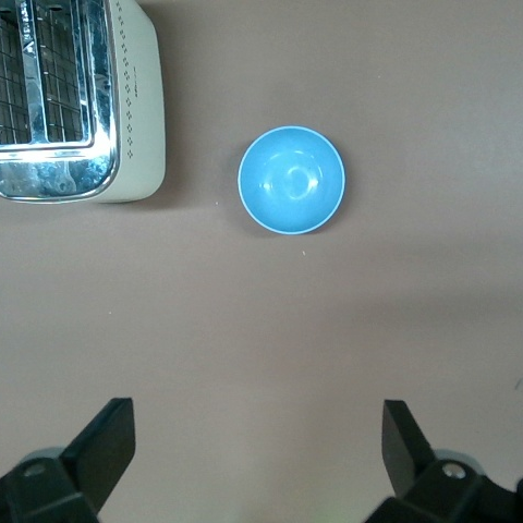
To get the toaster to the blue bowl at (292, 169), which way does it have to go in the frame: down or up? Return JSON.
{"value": "down"}

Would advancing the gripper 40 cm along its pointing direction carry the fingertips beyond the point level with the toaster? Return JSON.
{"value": true}

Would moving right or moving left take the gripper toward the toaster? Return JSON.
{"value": "left"}

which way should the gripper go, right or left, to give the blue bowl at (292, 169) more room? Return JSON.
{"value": "left"}

